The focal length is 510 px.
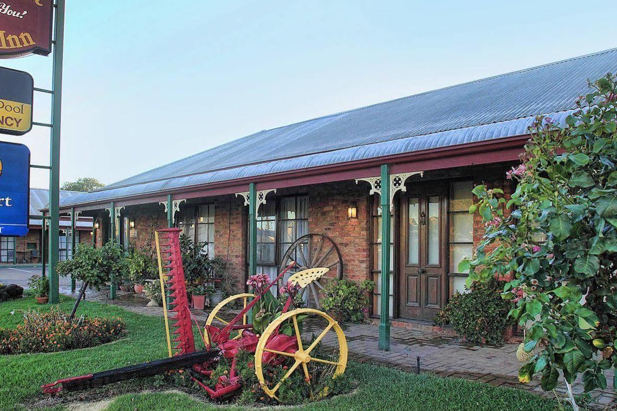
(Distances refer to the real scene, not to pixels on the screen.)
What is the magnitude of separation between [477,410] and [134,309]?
27.3ft

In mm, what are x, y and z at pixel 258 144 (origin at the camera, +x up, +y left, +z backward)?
(1619, 1322, -13213)

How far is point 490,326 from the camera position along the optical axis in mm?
6914

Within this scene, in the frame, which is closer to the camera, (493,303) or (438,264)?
(493,303)

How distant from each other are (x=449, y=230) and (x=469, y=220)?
35 cm

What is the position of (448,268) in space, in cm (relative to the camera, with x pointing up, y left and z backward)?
(-99, -220, -806)

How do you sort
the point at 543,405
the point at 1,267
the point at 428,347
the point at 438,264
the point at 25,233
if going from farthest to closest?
the point at 1,267 > the point at 25,233 > the point at 438,264 > the point at 428,347 > the point at 543,405

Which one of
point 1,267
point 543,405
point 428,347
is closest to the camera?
point 543,405

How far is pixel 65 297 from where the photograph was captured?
12491 mm

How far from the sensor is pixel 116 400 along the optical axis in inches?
179

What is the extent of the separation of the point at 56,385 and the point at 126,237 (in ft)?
41.9

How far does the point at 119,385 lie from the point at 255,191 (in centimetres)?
446

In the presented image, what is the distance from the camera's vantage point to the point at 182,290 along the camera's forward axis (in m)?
5.29

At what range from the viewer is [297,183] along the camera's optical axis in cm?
822

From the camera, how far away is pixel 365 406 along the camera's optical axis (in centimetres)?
431

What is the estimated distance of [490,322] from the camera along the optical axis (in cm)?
690

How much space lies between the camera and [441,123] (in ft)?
23.9

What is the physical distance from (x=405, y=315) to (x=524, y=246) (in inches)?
252

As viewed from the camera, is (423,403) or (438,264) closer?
(423,403)

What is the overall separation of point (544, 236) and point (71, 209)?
51.6 ft

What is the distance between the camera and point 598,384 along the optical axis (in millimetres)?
2183

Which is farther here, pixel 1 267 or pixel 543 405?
pixel 1 267

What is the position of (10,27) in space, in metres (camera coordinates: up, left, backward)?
(3.42, 5.71, -9.49)
